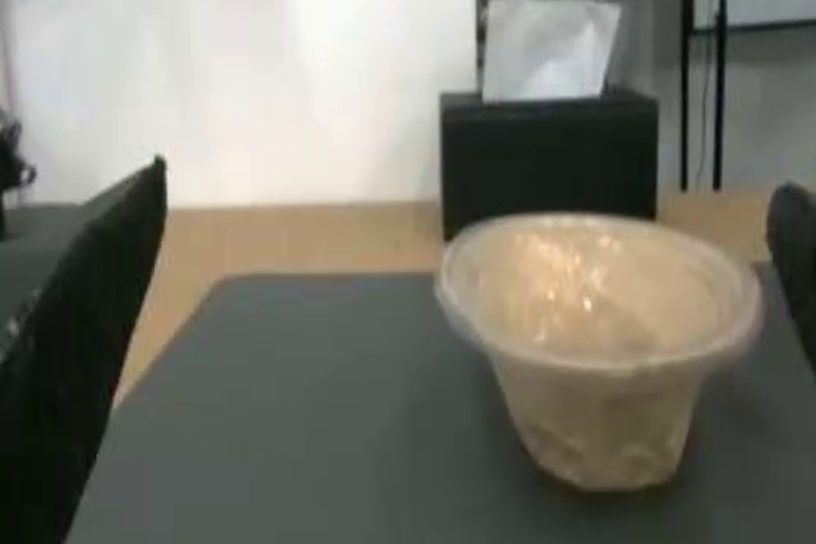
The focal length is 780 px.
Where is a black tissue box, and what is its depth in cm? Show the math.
Position in the image: (515, 155)
Edge pixels: (442, 166), (657, 160)
Span in the image = sqrt((657 - 442)^2 + (166 - 160)^2) = 215 px
Real span: about 19.6 cm
Distance from the camera = focal length * real span / span in the image = 780 * 19.6 / 215 = 71.1 cm
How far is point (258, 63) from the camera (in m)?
0.874
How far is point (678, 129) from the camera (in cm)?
286.0
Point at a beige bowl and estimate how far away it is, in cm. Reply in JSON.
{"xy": [601, 316], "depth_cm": 44.8}
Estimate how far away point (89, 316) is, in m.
0.102
